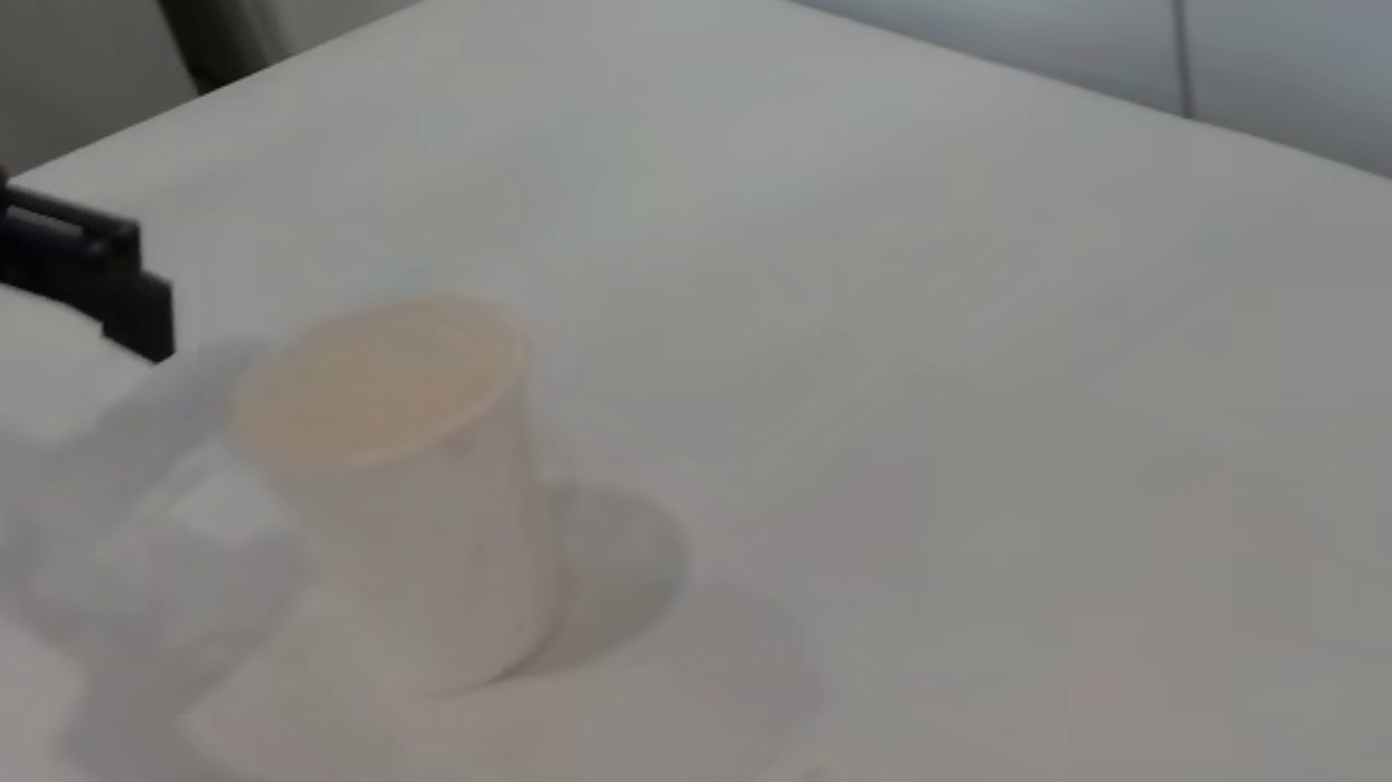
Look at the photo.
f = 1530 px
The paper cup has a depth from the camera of 0.343 m.
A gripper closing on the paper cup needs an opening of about 0.063 m.
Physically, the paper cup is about 0.097 m in length.
